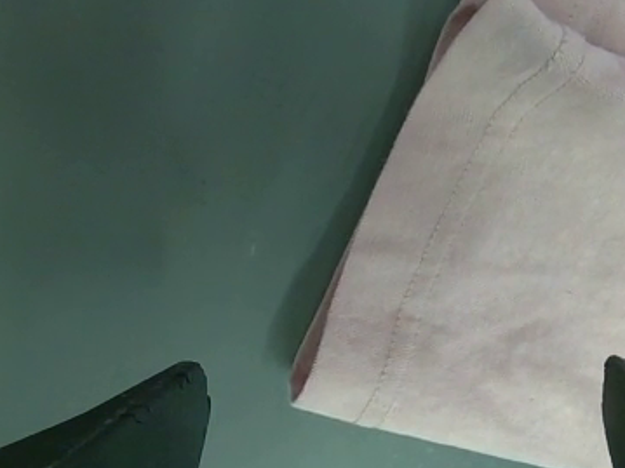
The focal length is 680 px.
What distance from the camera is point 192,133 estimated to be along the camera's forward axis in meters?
0.17

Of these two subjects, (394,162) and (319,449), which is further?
(319,449)

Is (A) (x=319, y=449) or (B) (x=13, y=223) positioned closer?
(B) (x=13, y=223)

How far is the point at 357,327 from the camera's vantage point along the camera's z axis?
17.8 centimetres

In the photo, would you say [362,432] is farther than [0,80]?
Yes

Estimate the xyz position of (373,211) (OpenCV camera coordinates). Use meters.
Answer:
(0.016, -0.006, 0.177)

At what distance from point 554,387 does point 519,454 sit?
23mm

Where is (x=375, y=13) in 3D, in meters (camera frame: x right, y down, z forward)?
(0.015, -0.052, 0.165)

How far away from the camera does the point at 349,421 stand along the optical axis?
18.3cm

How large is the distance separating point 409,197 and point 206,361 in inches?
2.77

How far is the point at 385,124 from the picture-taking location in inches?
6.83

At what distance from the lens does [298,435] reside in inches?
7.79

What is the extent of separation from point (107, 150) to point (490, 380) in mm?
120

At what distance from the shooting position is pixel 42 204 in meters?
0.17

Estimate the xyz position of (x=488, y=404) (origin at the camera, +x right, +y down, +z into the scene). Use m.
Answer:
(0.051, 0.050, 0.192)

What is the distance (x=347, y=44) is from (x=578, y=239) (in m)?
0.08

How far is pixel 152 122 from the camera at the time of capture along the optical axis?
0.549 feet

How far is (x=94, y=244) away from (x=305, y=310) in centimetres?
5.6

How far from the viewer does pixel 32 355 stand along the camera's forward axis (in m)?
0.18

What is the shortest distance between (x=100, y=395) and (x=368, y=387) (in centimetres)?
7.2

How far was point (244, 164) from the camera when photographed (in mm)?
173
